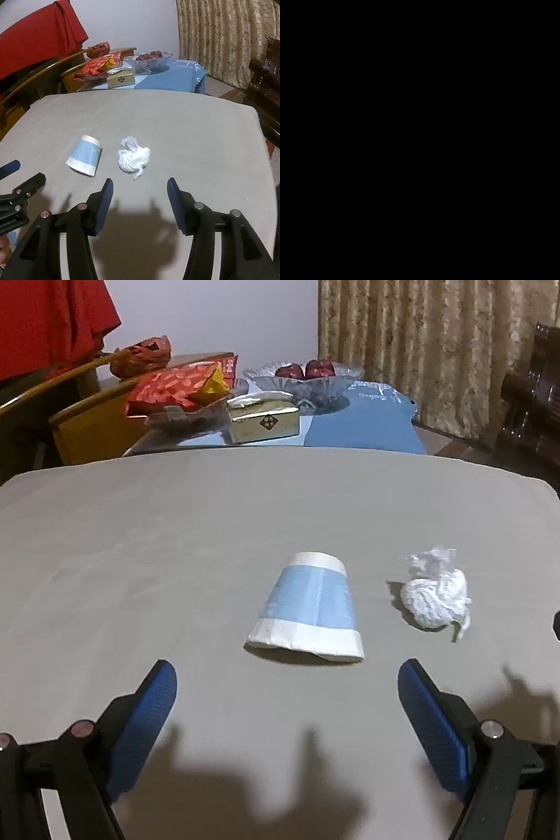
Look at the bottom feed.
The z-distance from the camera to the cup at (306, 610) is 22.5 cm.
From the lens, the tissue wad at (436, 596) is about 23.4 cm away.
The grey table at (128, 531) lies at roughly 37.0 cm from the camera.
The distance from the camera to the spot at (248, 358) comes out to 179.8 cm.
The spot at (167, 695) is at a depth of 10.1 cm.
The range from the camera to the spot at (61, 350) is 71.7 cm.
Seen from the camera, the spot at (30, 550) lies at a depth of 37.2 cm.
